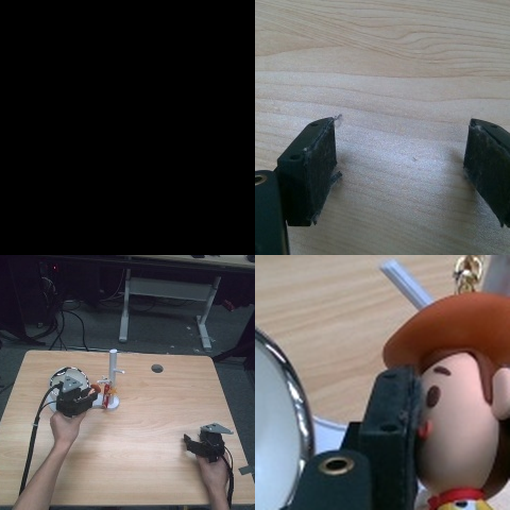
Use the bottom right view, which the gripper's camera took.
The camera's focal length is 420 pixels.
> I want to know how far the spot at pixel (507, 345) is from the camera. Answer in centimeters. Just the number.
10.7
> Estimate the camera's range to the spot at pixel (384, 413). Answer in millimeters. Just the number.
84
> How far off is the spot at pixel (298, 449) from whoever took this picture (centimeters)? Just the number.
15.6
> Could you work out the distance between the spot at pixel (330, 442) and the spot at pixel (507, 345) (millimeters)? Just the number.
139
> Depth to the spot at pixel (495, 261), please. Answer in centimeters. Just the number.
13.8
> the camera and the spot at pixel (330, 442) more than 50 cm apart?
No
